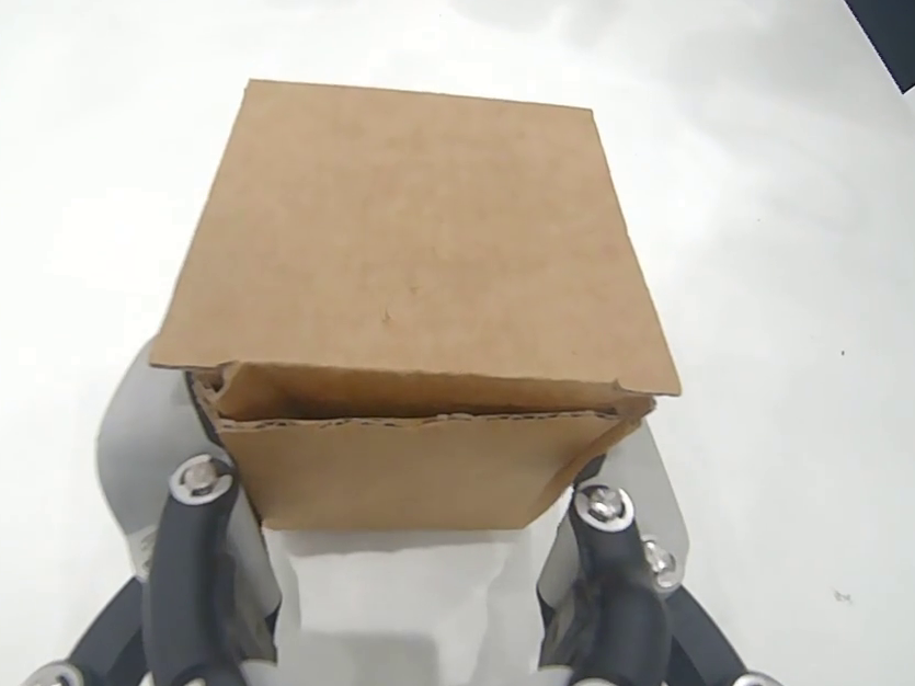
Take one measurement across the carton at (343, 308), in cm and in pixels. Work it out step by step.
True size ≈ 8.1 cm
Endpoints: (171, 298), (662, 329)
Size in pixels = √((662 - 171)² + (329 - 298)²) = 492 px
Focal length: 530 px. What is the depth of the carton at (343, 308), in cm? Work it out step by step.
Depth = focal length · true size / size in pixels = 530 · 8.1 / 492 = 8.7 cm
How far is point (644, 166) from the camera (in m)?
0.236
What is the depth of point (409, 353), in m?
0.081
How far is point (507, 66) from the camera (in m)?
0.263
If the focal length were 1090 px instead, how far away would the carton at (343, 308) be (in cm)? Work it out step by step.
Depth = focal length · true size / size in pixels = 1090 · 8.1 / 492 = 17.9 cm
